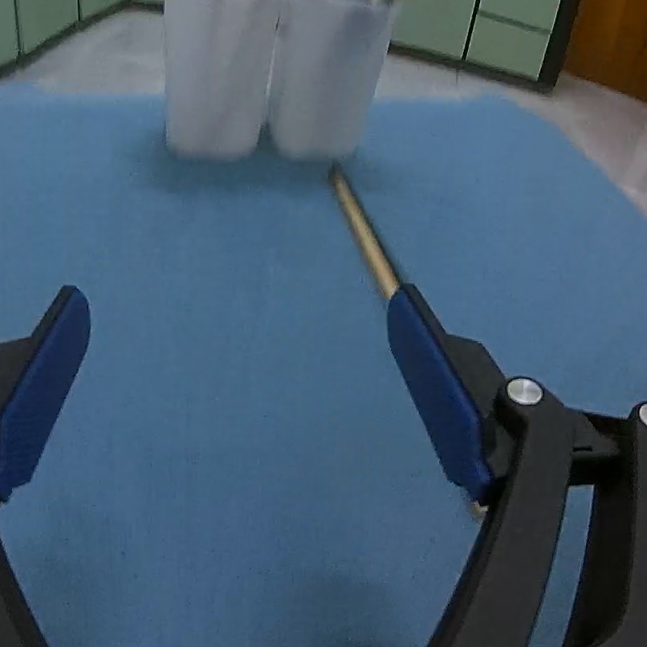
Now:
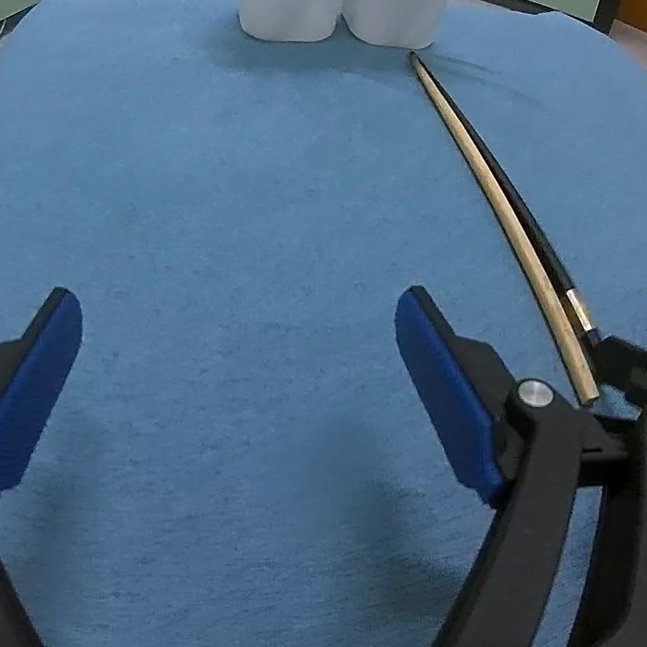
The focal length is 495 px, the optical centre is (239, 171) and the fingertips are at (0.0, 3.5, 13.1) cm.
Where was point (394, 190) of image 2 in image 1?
[304, 316]
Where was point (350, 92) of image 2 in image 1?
[268, 213]
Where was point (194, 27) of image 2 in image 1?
[124, 140]
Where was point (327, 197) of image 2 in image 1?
[242, 324]
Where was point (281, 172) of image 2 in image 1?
[199, 300]
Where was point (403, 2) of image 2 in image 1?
[324, 117]
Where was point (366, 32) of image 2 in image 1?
[288, 145]
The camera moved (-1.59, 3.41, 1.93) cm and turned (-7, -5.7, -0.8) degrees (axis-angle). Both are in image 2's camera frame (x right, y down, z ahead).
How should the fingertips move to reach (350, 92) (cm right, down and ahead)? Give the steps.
Same point in image 1: (268, 213)
Lens distortion: small
Corrected for the turn = (268, 213) rotated by (7, 5.7, 0.8) degrees = (318, 153)
Parallax in y = 153 - 92 = 61 px
Pixels from centre = 153 - 171 = -18 px
Depth = (focal length * move down - pixels from centre * move ahead) / parallax = (495 * 3.41 - (-18) * 1.93) / 61 = (1687.95 - (-34.74)) / 61 = 1722.69 / 61 = 28.2 cm
Right of the camera ~ 6.5 cm
Down from the camera ~ -4.6 cm
From the fingertips = (right, down, depth) - fingertips = (6.5, -4.6, 28.2) - (0.0, 3.5, 13.1) = (6.5, -8.1, 15.1) cm
Between the fingers? no
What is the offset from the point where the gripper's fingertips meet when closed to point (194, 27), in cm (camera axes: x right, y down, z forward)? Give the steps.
Same point in image 1: (124, 140)
Lens distortion: too large to triangulate
Depth by eye ~ 33.6 cm
Right of the camera ~ -3.1 cm
Down from the camera ~ -10.1 cm
From the fingertips = (right, down, depth) - fingertips = (-3.1, -10.1, 33.6) - (0.0, 3.5, 13.1) = (-3.1, -13.6, 20.5) cm
Between the fingers? no
